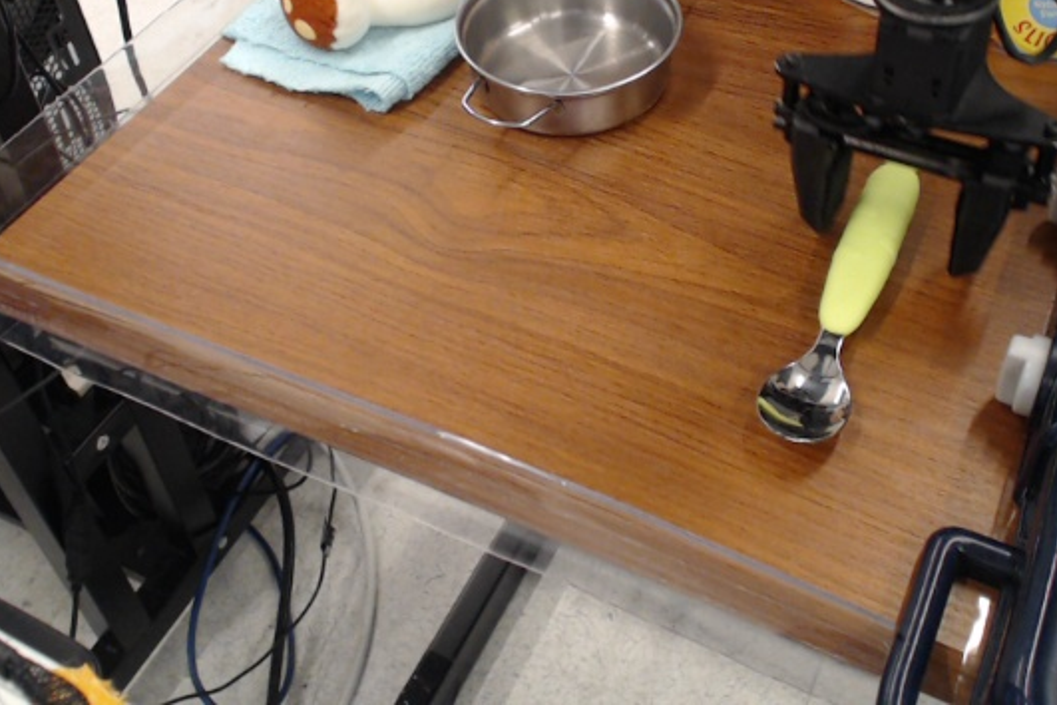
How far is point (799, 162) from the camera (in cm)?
44.2
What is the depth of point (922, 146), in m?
0.425
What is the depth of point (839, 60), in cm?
43.3
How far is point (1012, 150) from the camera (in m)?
0.411
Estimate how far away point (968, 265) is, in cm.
43.7
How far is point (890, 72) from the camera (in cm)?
40.2
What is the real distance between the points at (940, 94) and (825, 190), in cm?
6.4
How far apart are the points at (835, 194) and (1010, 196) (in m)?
0.073
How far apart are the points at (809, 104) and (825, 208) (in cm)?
4.2
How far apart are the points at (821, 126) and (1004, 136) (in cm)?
6.3
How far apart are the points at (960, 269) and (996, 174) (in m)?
0.047
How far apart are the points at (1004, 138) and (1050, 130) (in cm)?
1.5
